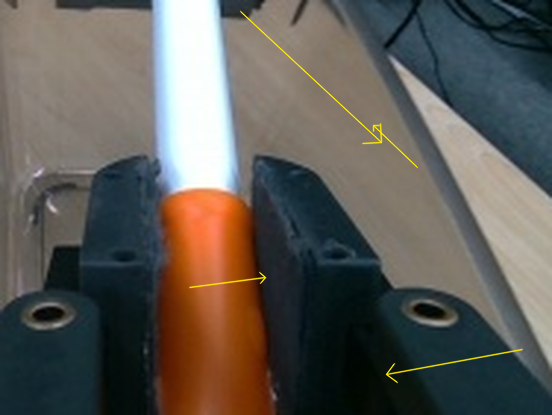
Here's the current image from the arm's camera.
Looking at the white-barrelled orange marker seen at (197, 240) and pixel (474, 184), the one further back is pixel (474, 184).
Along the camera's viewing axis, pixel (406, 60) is 1.626 m out.
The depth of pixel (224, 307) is 0.090 m.
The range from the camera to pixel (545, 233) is 0.426 m.
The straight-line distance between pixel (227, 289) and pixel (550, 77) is 1.838 m.
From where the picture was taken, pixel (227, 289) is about 0.091 m away.
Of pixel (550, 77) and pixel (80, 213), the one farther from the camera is pixel (550, 77).
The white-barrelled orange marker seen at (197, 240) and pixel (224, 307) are 0.011 m apart.
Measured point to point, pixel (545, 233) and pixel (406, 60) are 1.267 m apart.
